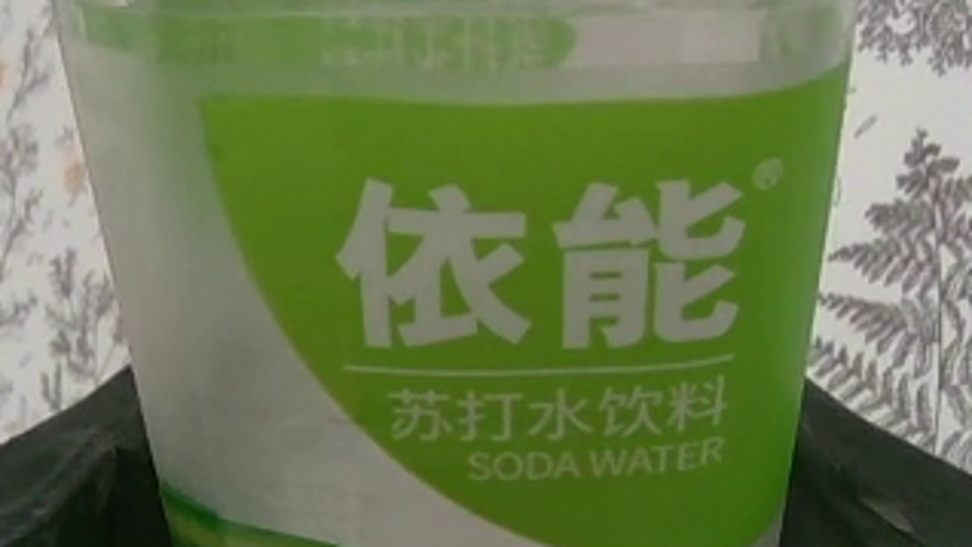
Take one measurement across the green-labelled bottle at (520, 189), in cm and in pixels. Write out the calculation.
Real span ~ 5.0 cm
Edge pixels: (93, 189), (829, 189)
Span in the image = 829 - 93 = 736 px
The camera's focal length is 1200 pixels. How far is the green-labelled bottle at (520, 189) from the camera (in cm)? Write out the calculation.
Distance from the camera = focal length * real span / span in the image = 1200 * 5.0 / 736 = 8.2 cm
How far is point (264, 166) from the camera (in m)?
0.074
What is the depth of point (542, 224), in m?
0.074
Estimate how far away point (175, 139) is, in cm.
7.5
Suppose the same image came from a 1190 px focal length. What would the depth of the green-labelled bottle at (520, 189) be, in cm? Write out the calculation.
Distance from the camera = focal length * real span / span in the image = 1190 * 5.0 / 736 = 8.1 cm
